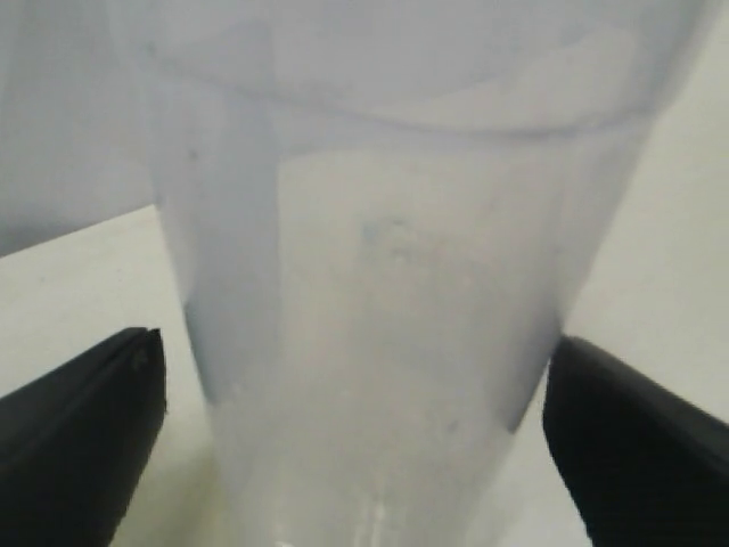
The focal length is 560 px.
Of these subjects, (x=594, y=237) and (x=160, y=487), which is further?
(x=594, y=237)

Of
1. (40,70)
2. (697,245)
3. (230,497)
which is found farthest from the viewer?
(697,245)

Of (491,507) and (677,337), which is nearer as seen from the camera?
(491,507)

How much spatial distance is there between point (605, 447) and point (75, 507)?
3.16 inches

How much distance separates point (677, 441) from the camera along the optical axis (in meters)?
0.08

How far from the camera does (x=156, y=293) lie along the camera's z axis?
0.21m

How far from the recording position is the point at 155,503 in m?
0.15

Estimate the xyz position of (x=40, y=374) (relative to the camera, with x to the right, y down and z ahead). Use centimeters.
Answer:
(-10.3, 4.0, 18.1)

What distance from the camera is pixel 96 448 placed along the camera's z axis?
84mm

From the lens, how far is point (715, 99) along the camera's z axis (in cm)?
40.0

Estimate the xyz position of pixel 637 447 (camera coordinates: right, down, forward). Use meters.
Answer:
(0.041, 0.030, 0.084)

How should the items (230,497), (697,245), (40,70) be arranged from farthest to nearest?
(697,245), (40,70), (230,497)

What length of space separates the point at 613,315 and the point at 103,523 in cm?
19.1

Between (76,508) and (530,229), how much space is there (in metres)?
0.21

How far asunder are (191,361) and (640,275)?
0.18 metres

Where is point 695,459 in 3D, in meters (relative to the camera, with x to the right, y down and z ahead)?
(0.043, 0.027, 0.073)

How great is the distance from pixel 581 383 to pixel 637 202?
21.9 centimetres

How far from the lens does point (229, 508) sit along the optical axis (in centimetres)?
15.0

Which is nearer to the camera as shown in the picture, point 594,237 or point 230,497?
point 230,497

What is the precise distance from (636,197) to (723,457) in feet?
0.80

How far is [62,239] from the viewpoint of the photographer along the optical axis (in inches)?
9.28

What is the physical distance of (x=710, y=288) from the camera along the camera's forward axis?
0.767 feet

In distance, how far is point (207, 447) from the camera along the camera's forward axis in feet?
0.54
